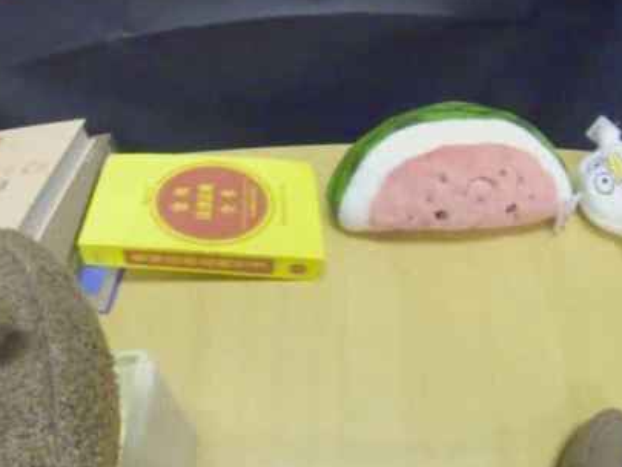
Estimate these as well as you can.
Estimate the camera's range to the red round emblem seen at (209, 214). 54.3 cm
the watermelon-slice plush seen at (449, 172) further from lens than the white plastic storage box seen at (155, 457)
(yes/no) yes
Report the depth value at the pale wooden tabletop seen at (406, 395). 44.8 cm
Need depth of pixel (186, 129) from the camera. 82.7 cm
